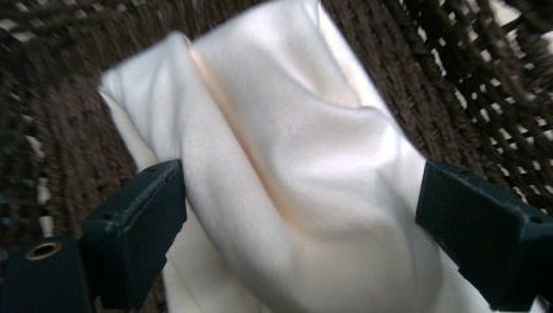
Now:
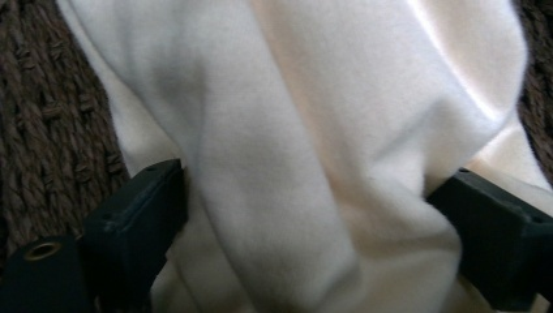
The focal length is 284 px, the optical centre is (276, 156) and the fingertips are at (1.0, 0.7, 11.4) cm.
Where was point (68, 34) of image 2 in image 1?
[113, 131]
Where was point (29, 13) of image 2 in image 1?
[89, 120]
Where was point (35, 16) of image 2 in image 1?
[92, 121]
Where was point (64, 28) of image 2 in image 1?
[111, 127]
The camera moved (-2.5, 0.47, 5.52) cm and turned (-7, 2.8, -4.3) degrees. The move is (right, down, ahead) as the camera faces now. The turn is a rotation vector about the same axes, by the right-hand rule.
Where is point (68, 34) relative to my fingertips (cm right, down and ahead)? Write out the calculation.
Same point in image 1: (113, 131)
Lens distortion: small
With the camera's turn undone = (113, 131) rotated by (7, -2.8, 4.3) degrees = (94, 81)
Disparity in y = 81 − 34 = 47 px
Pixels from centre = 81 − 156 = -75 px
Depth = (focal length × move down − pixels from centre × move ahead) ÷ disparity = (284 × 0.47 − (-75) × 5.52) ÷ 47 = (133.48 − (-414)) ÷ 47 = 547.48 ÷ 47 = 11.6 cm
Right of the camera ≈ -8.6 cm
Down from the camera ≈ -5.1 cm
From the fingertips = (right, down, depth) − fingertips = (-8.6, -5.1, 11.6) − (1.0, 0.7, 11.4) = (-9.6, -5.8, 0.2) cm
Between the fingers? no
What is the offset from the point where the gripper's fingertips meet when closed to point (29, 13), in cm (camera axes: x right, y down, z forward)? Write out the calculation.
Same point in image 1: (89, 120)
Lens distortion: small
With the camera's turn undone = (89, 120) rotated by (7, -2.8, 4.3) degrees = (68, 67)
Disparity in y = 67 − 13 = 54 px
Pixels from centre = 67 − 156 = -89 px
Depth = (focal length × move down − pixels from centre × move ahead) ÷ disparity = (284 × 0.47 − (-89) × 5.52) ÷ 54 = (133.48 − (-491.28)) ÷ 54 = 624.76 ÷ 54 = 11.6 cm
Right of the camera = (x − centre x) × depth ÷ focal length = (29 − 276) × 11.6 ÷ 284 = -10.1 cm
Down from the camera = (y − centre y) × depth ÷ focal length = (13 − 156) × 11.6 ÷ 284 = -5.8 cm
From the fingertips = (right, down, depth) − fingertips = (-10.1, -5.8, 11.6) − (1.0, 0.7, 11.4) = (-11.1, -6.5, 0.2) cm
Between the fingers? no
